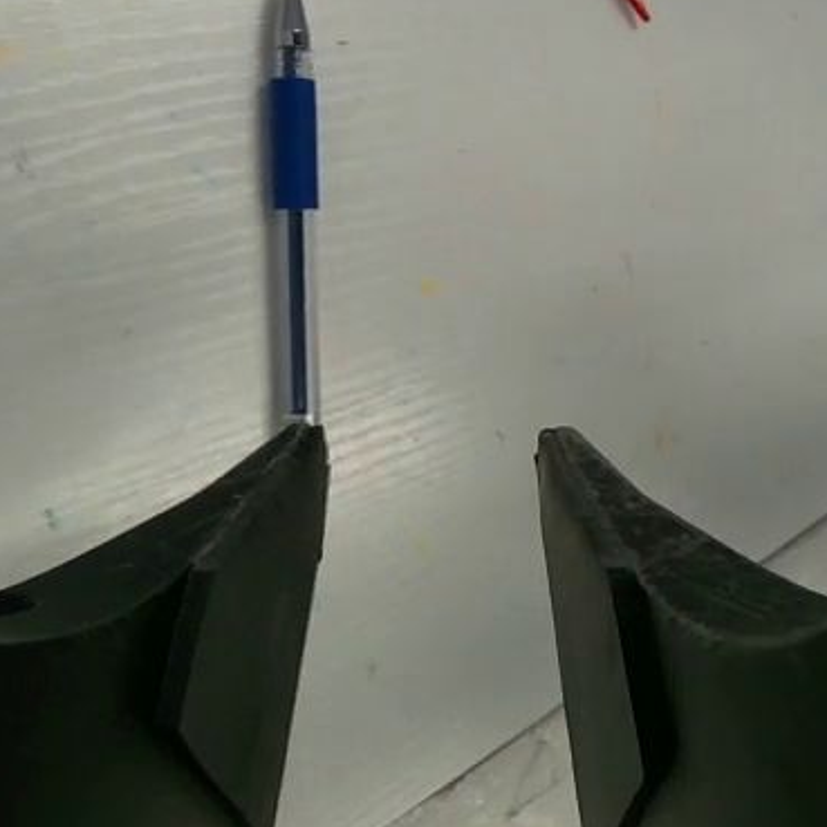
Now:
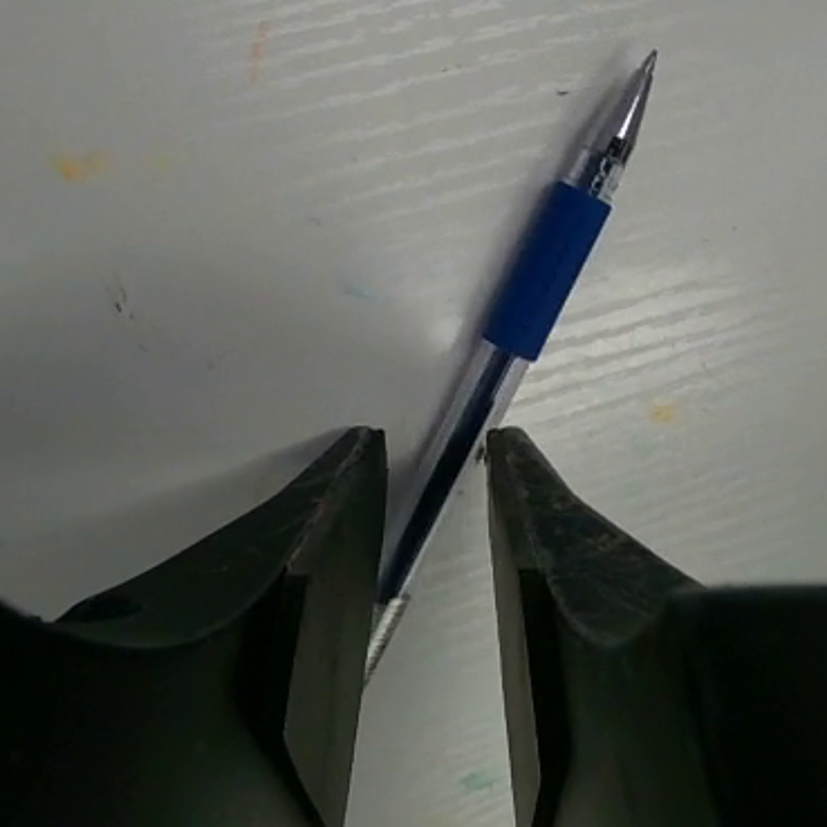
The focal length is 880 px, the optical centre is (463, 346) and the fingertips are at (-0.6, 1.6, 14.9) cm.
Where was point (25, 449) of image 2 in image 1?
out of view
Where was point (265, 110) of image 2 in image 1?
[135, 28]
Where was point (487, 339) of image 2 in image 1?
[279, 207]
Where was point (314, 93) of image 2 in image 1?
[171, 20]
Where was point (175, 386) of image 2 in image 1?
[64, 237]
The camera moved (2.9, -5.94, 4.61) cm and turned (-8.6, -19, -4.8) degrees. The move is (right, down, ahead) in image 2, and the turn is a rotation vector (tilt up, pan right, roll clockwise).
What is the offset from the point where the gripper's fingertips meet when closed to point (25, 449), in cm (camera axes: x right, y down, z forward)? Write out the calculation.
Same point in image 1: out of view, so can't triangulate
Estimated depth ≈ 13.4 cm
Right of the camera = (x - centre x) * depth / focal length = (25 - 463) * 13.4 / 880 = -6.7 cm
Down from the camera = (y - centre y) * depth / focal length = (449 - 346) * 13.4 / 880 = 1.6 cm
Offset = (right, down, depth) - fingertips = (-6.7, 1.6, 13.4) - (-0.6, 1.6, 14.9) = (-6.1, 0.0, -1.5) cm
Is that point where the fingertips would close? no
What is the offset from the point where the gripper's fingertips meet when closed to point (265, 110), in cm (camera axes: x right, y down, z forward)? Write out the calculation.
Same point in image 1: (135, 28)
Lens distortion: small
With the camera's turn undone = (135, 28) rotated by (8.6, 19, 4.8) degrees = (463, -122)
Disparity in y = -122 - 110 = -232 px
Pixels from centre = -122 - 346 = -468 px
Depth = (focal length * move down - pixels from centre * move ahead) / disparity = (880 * (-5.94) - (-468) * 4.61) / (-232) = (-5227.2 - (-2157.48)) / (-232) = -3069.72 / (-232) = 13.2 cm
Right of the camera = (x - centre x) * depth / focal length = (265 - 463) * 13.2 / 880 = -3.0 cm
Down from the camera = (y - centre y) * depth / focal length = (110 - 346) * 13.2 / 880 = -3.5 cm
Offset = (right, down, depth) - fingertips = (-3.0, -3.5, 13.2) - (-0.6, 1.6, 14.9) = (-2.4, -5.1, -1.7) cm
Is that point where the fingertips would close? no
